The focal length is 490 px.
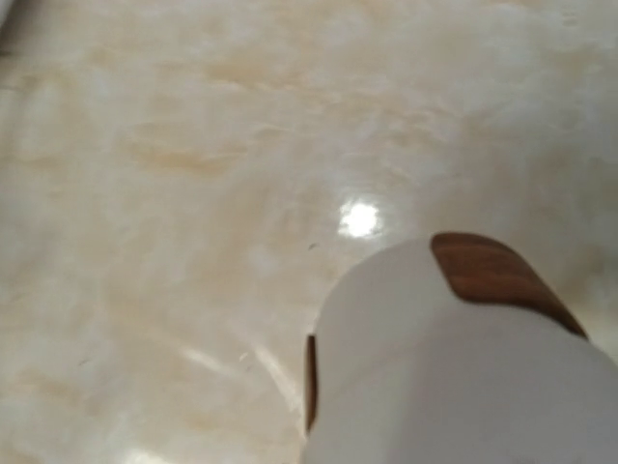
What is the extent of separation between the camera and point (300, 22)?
244mm

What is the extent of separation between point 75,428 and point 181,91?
7.64 inches

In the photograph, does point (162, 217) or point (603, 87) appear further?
point (162, 217)

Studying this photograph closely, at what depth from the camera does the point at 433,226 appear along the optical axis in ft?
0.703

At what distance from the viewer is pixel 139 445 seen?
236 mm

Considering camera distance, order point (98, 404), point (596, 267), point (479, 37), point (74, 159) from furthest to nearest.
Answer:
1. point (74, 159)
2. point (98, 404)
3. point (479, 37)
4. point (596, 267)

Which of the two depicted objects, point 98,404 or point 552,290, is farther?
point 98,404

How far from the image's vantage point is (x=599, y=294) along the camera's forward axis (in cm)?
19.3

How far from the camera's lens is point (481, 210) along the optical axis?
21.0 centimetres

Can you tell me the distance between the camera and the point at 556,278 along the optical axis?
7.81 inches

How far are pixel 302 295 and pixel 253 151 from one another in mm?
75

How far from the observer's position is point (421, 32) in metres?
0.227

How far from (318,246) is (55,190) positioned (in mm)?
161

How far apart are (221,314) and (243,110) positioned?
10.2 centimetres

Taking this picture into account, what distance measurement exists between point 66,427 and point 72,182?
5.48 inches

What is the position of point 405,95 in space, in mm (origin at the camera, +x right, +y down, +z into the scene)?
(48, -65, 225)

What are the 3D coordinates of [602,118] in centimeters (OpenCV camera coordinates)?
(13.6, -5.2, 20.1)

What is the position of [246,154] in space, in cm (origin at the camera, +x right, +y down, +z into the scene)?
(-2.8, -3.9, 24.2)

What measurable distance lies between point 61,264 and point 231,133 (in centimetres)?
12.2

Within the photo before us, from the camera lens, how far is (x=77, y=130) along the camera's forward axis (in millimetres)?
272

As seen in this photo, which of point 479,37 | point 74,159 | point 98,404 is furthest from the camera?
point 74,159

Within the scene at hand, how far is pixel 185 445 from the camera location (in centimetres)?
23.0
